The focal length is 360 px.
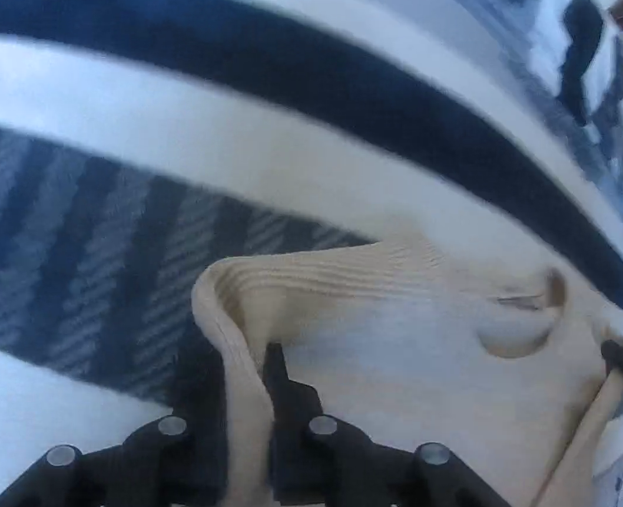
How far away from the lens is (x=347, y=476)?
2.51 inches

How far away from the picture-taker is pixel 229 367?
0.325 feet

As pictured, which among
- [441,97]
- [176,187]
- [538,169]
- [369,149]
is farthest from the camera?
[538,169]

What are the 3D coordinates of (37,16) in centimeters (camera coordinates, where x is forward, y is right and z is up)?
(13.8, -15.8, 15.0)

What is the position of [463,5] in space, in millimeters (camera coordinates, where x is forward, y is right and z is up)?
(400, 237, 349)

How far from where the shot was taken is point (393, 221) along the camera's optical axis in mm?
197

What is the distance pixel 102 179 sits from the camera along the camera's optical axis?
0.136 metres

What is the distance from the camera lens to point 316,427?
0.261 feet

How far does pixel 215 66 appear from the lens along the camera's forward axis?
0.179 metres

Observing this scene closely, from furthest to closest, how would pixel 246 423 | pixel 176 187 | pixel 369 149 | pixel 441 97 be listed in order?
pixel 441 97 → pixel 369 149 → pixel 176 187 → pixel 246 423

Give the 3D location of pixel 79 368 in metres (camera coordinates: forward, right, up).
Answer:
(0.111, -0.085, -0.044)

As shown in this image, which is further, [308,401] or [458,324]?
[458,324]

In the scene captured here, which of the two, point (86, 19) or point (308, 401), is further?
point (86, 19)

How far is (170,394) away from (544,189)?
14.65 inches

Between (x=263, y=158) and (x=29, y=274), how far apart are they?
0.120 metres

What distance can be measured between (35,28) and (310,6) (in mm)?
197

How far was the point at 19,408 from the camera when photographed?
9.5cm

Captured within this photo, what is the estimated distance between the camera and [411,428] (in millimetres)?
160

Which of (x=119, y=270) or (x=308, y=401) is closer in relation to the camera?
(x=308, y=401)

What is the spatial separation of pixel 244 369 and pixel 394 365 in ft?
0.285

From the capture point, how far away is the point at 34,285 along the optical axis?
0.365 feet

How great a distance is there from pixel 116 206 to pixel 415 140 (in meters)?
0.187

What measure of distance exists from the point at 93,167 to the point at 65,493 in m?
0.133
